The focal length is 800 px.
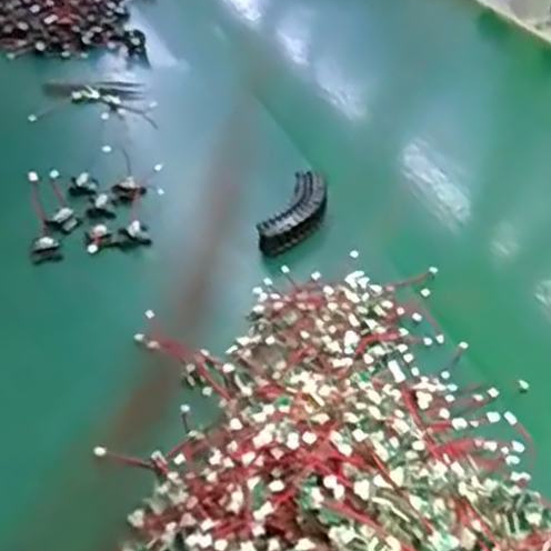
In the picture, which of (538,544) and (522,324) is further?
(522,324)

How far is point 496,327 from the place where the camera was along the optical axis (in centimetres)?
127.2

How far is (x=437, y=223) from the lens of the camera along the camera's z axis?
55.24 inches

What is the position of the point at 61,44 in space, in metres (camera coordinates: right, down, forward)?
(-0.246, -0.266, 0.923)

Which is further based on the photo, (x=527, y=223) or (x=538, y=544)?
(x=527, y=223)

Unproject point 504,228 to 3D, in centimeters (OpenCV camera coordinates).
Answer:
(36.6, -7.5, 124.3)

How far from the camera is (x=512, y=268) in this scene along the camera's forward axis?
1.227 metres

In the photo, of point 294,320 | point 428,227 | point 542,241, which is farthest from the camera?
point 428,227

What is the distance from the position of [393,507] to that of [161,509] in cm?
13.2

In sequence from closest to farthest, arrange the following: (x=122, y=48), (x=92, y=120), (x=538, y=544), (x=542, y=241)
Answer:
(x=538, y=544) → (x=92, y=120) → (x=122, y=48) → (x=542, y=241)

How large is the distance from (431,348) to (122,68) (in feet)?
1.909

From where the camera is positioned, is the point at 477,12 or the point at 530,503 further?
the point at 477,12

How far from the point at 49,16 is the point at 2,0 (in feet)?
0.472

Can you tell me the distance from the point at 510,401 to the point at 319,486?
3.322 feet

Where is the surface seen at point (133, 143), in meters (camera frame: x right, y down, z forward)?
(-0.142, -0.132, 0.805)

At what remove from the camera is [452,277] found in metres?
1.341

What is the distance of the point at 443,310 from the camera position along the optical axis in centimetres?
133.4

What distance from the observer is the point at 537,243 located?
1.191m

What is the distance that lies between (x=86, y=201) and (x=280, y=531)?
0.378 m

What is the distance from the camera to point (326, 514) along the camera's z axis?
341 mm

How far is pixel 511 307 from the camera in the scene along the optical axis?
1.246m

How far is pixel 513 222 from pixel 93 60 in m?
0.681

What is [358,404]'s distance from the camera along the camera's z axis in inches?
14.88
